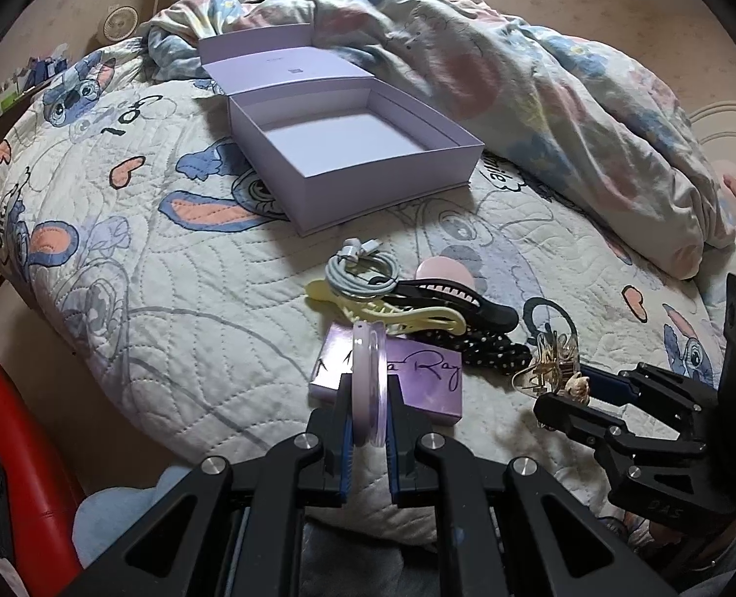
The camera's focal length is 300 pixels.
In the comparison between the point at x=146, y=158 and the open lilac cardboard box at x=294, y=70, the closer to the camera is the point at x=146, y=158.
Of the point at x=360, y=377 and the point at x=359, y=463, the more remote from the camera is the point at x=359, y=463.
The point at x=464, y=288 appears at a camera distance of 7.9 in.
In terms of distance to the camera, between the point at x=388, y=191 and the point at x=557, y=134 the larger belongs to the point at x=557, y=134.
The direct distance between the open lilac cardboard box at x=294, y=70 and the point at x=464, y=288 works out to 15.4 in.
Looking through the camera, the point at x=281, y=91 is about 12.4 in away.
